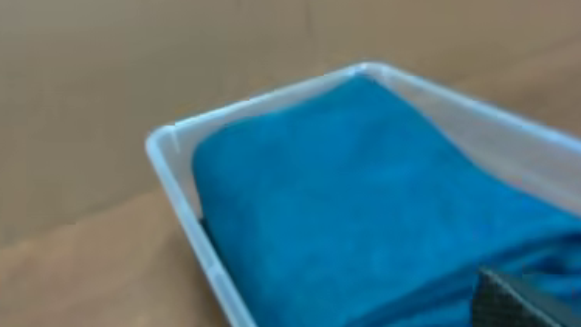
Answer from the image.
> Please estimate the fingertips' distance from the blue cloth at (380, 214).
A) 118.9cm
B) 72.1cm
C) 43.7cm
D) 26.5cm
D)
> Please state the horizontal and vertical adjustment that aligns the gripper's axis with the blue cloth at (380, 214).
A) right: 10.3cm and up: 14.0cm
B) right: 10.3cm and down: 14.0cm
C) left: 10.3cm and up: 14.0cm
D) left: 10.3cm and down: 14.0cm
B)
